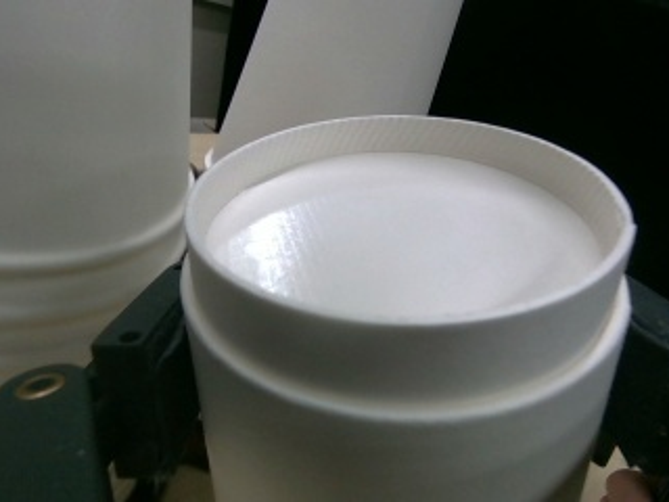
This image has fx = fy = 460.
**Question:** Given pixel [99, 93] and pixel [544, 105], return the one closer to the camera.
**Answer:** pixel [99, 93]

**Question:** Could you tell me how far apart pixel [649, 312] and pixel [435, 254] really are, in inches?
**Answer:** 1.4

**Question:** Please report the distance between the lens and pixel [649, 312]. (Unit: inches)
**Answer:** 2.9

